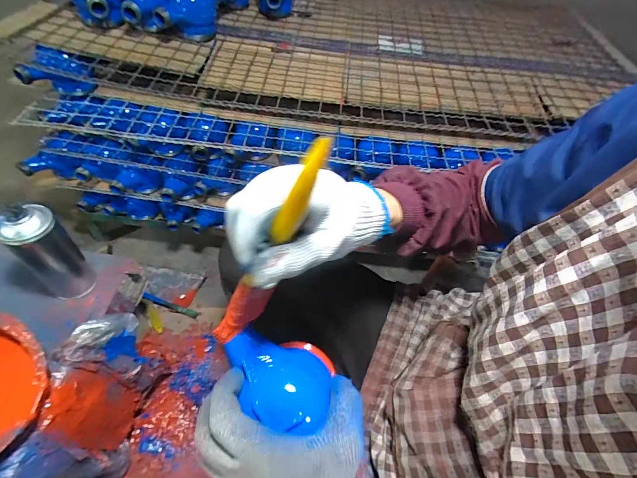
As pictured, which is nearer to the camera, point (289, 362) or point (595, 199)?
point (595, 199)

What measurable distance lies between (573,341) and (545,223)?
8.5 cm

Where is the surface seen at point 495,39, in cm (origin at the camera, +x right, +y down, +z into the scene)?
(44.1, -49.7, 82.1)

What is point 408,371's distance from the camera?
1.314ft

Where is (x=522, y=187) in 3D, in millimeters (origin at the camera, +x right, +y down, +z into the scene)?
(193, -49, 311)

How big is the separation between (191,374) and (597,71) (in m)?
1.107

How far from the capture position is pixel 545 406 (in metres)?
0.223

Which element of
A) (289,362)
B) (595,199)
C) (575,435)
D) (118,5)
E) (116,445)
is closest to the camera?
(575,435)

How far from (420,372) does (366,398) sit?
9.1 cm

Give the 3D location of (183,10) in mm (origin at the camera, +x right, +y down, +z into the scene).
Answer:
(-253, -428, 618)

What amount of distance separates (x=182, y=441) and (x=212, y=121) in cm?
63.5

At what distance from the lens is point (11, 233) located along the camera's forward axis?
0.424m

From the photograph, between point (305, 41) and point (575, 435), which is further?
point (305, 41)

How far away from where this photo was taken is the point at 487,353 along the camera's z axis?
0.270 m

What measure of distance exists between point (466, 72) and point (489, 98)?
0.099 metres

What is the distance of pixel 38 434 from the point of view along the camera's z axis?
41.7 centimetres

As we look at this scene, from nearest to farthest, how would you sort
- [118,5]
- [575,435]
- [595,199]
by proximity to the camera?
1. [575,435]
2. [595,199]
3. [118,5]

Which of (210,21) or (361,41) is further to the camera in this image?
(361,41)

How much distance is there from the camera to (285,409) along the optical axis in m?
0.249

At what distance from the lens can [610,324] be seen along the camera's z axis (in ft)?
0.658

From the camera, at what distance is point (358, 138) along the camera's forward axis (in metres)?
0.688

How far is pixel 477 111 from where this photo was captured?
608mm

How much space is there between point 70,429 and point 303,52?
75.7 centimetres
